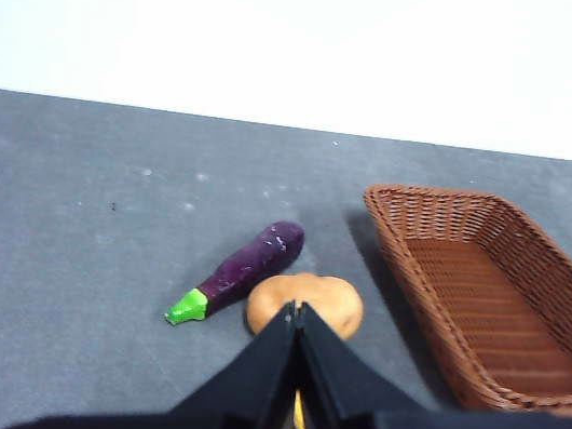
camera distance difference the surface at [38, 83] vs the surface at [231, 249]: 200 mm
